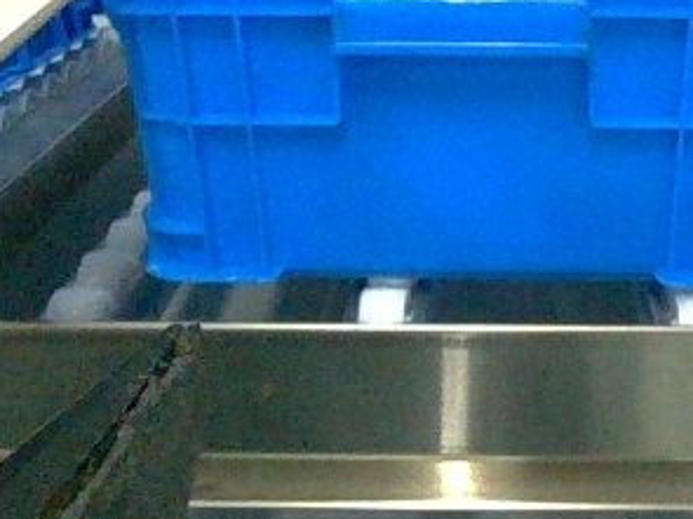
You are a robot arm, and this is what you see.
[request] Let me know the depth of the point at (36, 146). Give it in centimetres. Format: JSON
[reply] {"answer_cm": 60.3}
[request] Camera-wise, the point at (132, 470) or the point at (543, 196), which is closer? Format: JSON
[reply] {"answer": "point at (132, 470)"}
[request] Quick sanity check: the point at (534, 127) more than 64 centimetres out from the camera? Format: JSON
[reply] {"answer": false}
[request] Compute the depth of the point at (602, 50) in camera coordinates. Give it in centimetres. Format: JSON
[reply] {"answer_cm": 37.5}
